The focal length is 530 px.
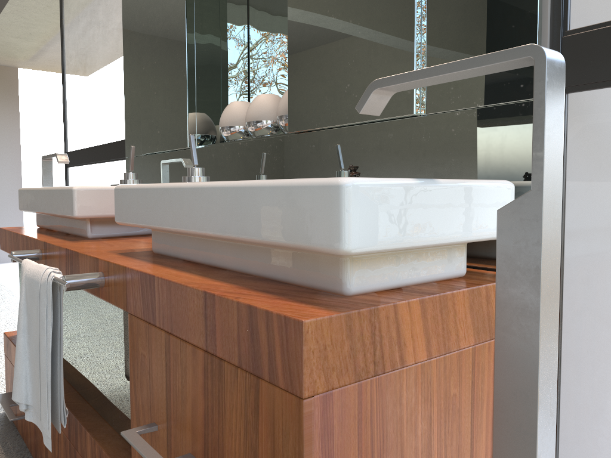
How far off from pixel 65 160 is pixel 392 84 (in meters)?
1.68

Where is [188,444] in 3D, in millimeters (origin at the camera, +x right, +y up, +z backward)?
(-171, -323, -773)

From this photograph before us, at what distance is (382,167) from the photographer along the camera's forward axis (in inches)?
42.5

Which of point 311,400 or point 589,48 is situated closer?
point 311,400

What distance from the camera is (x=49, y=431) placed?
1.06 meters

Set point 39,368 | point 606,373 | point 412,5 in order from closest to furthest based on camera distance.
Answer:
point 412,5
point 39,368
point 606,373

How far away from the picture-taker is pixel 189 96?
5.64 feet

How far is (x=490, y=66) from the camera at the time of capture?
0.58 meters

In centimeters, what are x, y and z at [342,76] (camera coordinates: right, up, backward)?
(8, 32, -114)

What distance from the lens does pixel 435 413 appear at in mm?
691

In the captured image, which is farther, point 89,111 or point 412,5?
point 89,111

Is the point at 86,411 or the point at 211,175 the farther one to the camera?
the point at 211,175

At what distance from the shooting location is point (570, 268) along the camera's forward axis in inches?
186

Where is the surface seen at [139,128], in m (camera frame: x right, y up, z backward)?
(-0.66, 0.38, -2.09)

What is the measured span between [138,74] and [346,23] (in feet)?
4.01

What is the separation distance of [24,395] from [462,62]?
115 centimetres

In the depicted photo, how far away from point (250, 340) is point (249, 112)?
3.28 feet

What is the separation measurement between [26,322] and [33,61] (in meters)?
5.73

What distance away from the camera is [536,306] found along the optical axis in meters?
0.54

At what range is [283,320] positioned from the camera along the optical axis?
572 millimetres

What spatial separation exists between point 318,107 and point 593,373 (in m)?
4.32

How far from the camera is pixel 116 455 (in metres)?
1.07

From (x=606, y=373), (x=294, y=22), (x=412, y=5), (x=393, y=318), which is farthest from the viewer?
(x=606, y=373)
